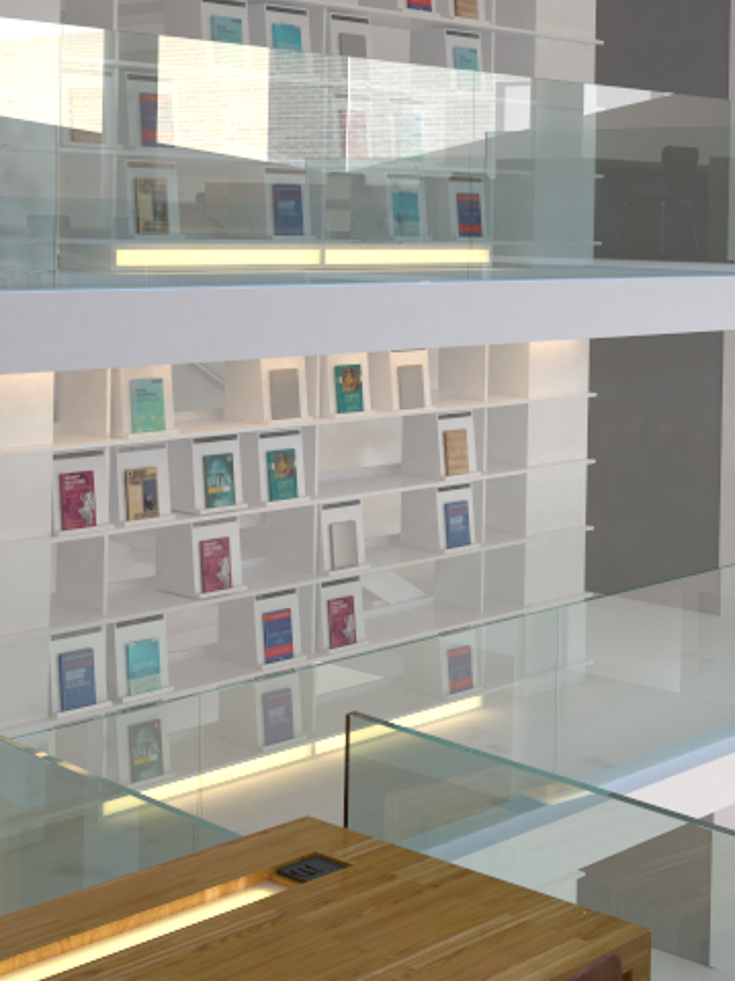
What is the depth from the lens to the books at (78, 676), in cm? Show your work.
Edges: (75, 649), (79, 709)
True size across the view ≈ 21.8 cm
Apparent size = √((79 − 75)² + (709 − 649)²) = 60 px
Focal length ≈ 1820 px
Distance from the camera = focal length × true size / apparent size = 1820 × 21.8 / 60 = 661.3 cm
